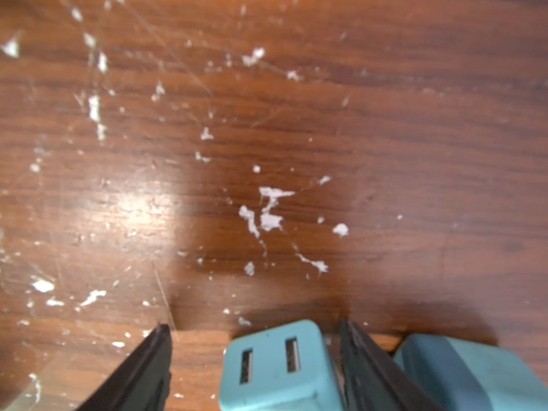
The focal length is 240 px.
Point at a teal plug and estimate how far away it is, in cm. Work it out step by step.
Position in the image: (278, 367)
Edge pixels: (223, 367), (333, 367)
Apparent size = 333 − 223 = 110 px
True size ≈ 4.1 cm
Depth = focal length × true size ÷ apparent size = 240 × 4.1 ÷ 110 = 8.9 cm
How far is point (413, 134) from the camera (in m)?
0.068
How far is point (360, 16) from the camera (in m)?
0.057
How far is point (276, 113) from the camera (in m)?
0.067
